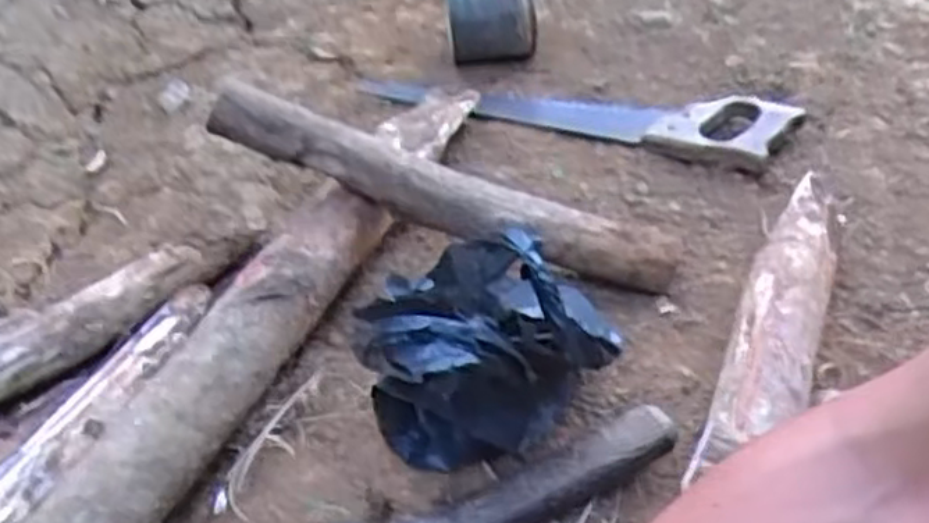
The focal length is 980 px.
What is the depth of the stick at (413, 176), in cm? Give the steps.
Opposite edges: (212, 111), (675, 276)
Real size ≈ 38.9 cm
Size in pixels = sqrt((675 - 212)^2 + (276 - 111)^2) = 492 px
Depth = focal length * real size / size in pixels = 980 * 38.9 / 492 = 77.5 cm
